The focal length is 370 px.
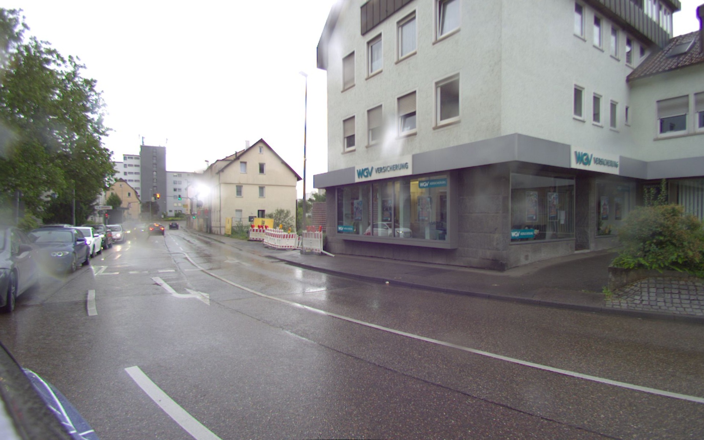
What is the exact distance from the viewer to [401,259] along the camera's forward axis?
1350 centimetres

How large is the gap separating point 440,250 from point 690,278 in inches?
245

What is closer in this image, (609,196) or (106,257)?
(609,196)

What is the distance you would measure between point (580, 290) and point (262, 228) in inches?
986

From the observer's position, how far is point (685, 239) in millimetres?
6645

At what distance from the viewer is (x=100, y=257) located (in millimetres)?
17702

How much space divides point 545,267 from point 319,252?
969 centimetres

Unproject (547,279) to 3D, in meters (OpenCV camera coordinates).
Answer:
(4.91, 1.44, 8.94)

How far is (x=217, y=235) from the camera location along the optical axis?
46245 millimetres

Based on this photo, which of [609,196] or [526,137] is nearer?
[526,137]

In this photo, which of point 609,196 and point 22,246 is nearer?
point 22,246

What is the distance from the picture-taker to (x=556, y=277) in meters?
9.10

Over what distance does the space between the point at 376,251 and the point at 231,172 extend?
111 ft

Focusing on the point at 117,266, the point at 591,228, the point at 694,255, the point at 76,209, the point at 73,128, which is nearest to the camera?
the point at 694,255

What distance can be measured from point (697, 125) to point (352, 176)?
42.3 ft

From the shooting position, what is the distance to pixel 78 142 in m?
27.5

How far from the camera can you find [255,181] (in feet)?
149

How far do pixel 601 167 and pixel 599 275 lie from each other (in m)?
4.32

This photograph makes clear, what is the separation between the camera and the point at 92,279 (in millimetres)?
10473

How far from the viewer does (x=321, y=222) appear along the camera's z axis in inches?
1557

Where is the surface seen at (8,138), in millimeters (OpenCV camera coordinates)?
(-19278, -4472, 20844)

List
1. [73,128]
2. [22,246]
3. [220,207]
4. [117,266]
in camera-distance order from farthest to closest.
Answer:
[220,207] → [73,128] → [117,266] → [22,246]

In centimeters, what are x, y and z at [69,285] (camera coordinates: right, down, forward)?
(-714, 166, 942)
